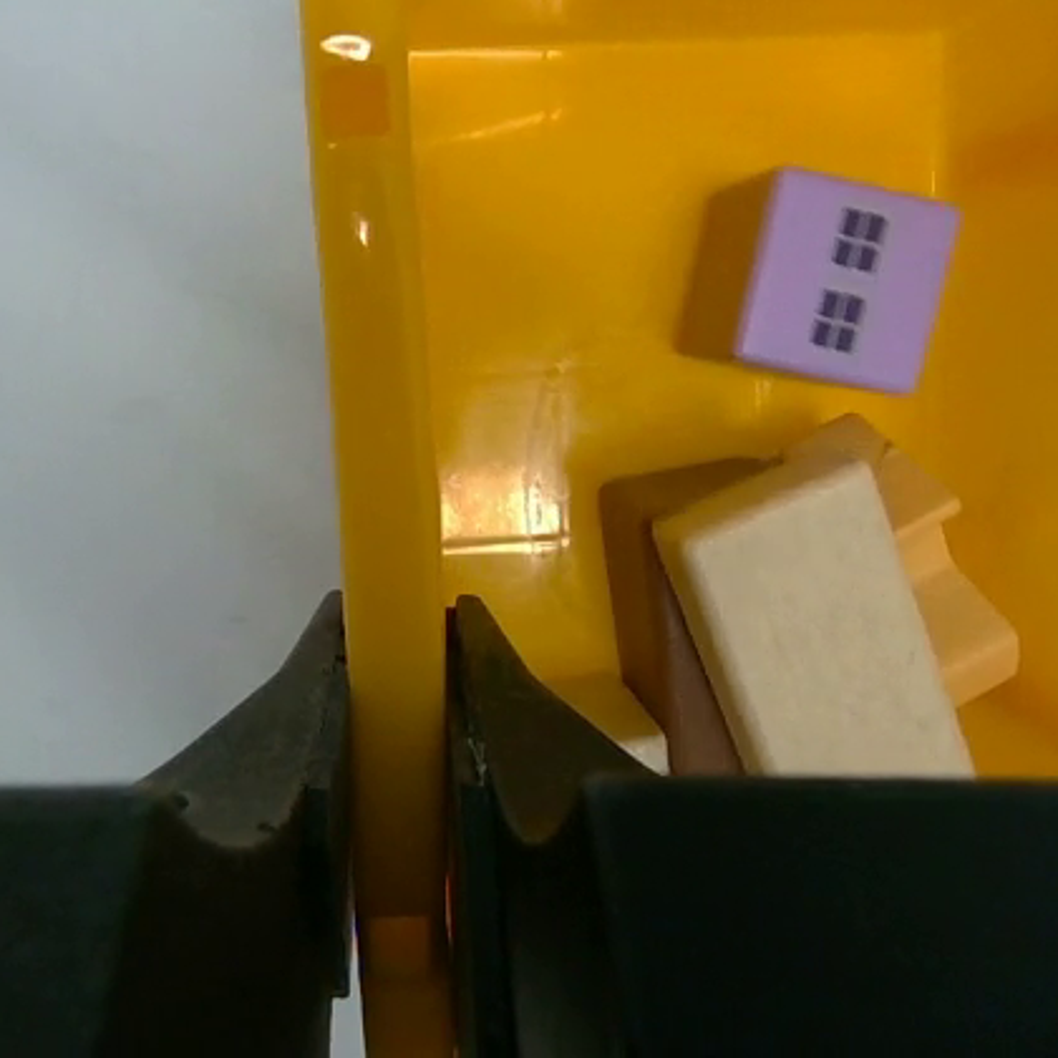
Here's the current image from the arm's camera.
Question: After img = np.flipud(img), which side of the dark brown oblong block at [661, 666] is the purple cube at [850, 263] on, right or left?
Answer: Right

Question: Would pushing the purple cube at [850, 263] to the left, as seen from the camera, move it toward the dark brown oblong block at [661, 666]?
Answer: Yes

